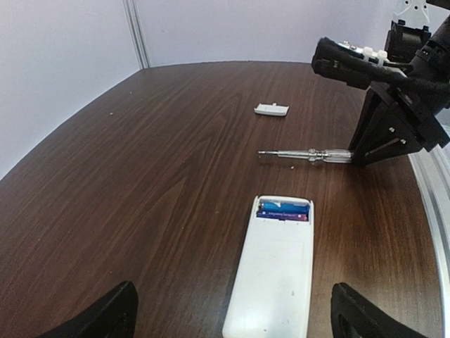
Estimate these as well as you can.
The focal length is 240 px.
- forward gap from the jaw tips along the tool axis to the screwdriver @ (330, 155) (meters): 0.177
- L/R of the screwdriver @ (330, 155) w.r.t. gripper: right
